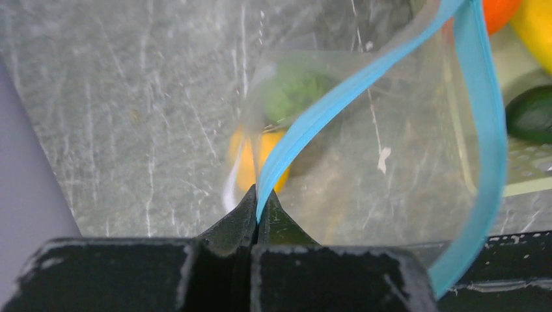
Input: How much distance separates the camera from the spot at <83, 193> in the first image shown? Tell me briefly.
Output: Roughly 45.5 centimetres.
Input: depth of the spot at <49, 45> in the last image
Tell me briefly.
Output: Roughly 39.6 centimetres.
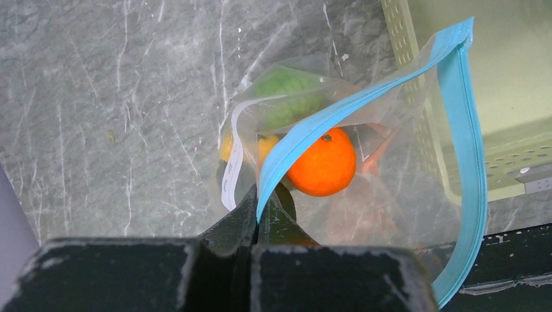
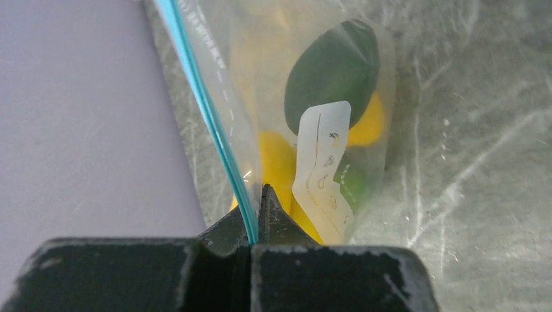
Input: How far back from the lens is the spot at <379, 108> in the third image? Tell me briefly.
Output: It's roughly 25.7 centimetres from the lens.
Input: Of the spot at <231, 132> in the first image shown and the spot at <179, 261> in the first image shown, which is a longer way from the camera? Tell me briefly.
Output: I'd go with the spot at <231, 132> in the first image shown.
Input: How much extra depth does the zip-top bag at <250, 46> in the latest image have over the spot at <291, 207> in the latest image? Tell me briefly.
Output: About 19.1 centimetres.
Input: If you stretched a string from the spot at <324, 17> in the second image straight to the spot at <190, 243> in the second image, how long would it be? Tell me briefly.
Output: It comes to 33.6 centimetres.
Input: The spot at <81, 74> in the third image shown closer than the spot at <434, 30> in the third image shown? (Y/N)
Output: N
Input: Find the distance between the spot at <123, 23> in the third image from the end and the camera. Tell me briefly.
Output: 36.4 centimetres or so.
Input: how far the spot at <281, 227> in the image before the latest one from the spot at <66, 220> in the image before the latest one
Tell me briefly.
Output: Close to 46.1 centimetres.
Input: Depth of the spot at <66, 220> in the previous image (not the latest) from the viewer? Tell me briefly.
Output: It's roughly 41.7 centimetres from the lens.
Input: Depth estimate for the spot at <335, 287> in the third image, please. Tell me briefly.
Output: Looks like 3.1 centimetres.
